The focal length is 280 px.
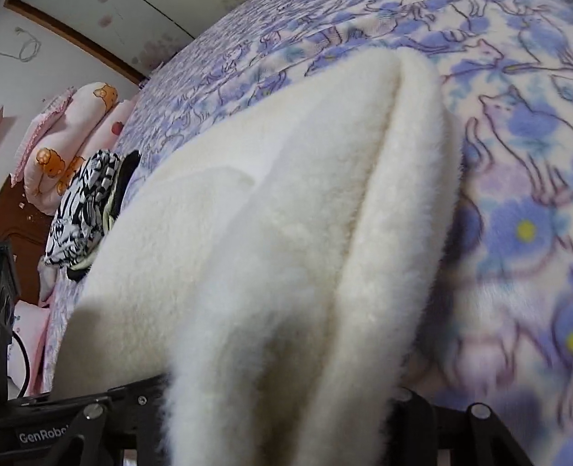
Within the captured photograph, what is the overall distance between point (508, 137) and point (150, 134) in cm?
75.2

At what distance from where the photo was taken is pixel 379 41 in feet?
0.838

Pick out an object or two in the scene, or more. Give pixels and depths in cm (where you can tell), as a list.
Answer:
- fleece garment (308, 236)
- black-and-white patterned cloth (79, 208): 47.5 cm

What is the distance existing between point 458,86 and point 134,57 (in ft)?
8.311

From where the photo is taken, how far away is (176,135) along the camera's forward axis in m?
0.475

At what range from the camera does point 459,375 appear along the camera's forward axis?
111mm

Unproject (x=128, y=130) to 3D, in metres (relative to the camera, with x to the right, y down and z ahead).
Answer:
(-0.633, -0.434, 0.959)

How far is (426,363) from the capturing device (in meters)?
0.125

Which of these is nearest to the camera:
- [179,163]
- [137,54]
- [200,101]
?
[179,163]

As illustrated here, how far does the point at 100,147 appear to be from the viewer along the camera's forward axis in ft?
3.438

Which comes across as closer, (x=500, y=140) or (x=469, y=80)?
(x=500, y=140)

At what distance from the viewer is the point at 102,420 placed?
55 mm

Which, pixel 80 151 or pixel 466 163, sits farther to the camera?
pixel 80 151

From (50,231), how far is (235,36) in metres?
0.742

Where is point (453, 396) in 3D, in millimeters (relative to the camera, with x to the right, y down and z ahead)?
(88, 82, 108)

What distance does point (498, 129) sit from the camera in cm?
14.3

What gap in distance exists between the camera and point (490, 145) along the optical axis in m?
0.144

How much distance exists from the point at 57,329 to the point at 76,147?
0.801 meters
